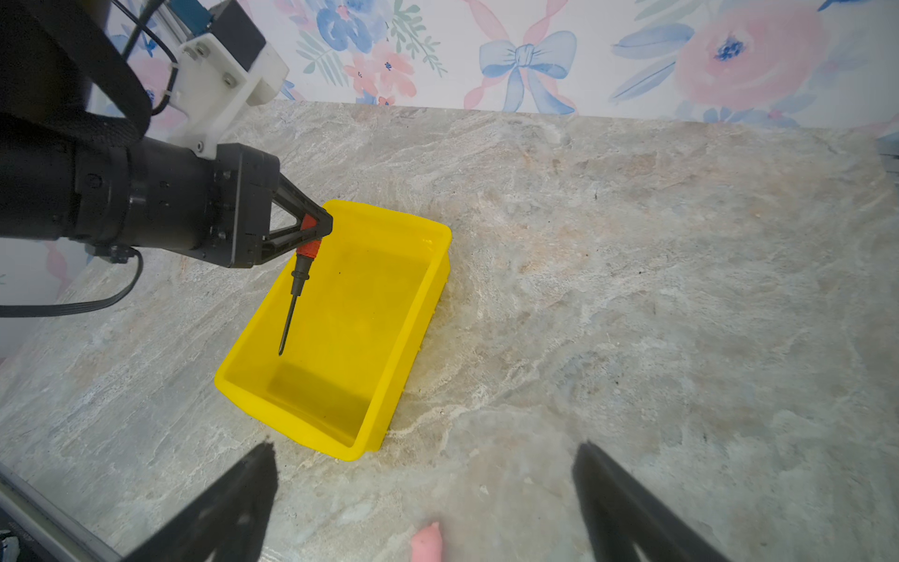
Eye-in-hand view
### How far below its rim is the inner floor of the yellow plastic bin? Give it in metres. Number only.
0.071

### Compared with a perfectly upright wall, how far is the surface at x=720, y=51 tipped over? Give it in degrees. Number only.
4

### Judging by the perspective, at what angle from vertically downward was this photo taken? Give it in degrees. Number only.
30

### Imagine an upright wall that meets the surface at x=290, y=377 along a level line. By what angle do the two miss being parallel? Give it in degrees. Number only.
87

